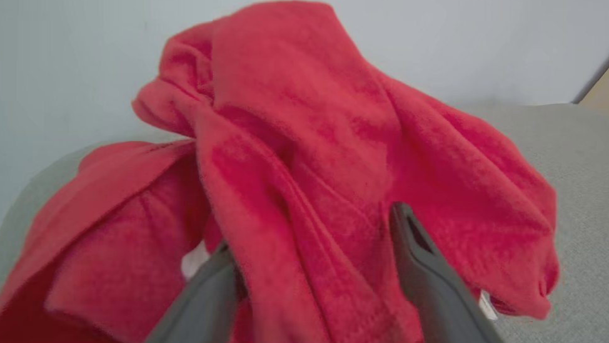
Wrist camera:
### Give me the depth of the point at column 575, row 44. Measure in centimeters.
60.1 centimeters.

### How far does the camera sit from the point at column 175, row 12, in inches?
Close to 12.7 inches.

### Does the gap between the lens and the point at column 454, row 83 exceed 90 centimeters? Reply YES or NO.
NO.

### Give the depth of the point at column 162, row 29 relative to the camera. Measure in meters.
Approximately 0.328 meters.

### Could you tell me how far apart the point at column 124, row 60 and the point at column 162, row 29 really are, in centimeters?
~5.2 centimeters

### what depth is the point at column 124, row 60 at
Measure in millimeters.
I'd say 334 millimeters.

